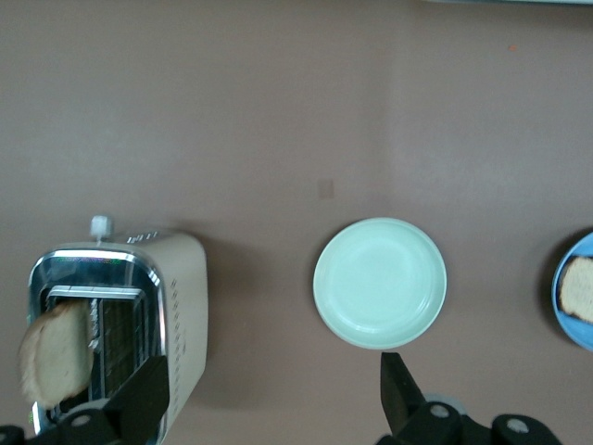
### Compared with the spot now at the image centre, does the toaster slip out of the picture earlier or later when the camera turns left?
Later.

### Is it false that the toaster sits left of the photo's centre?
No.

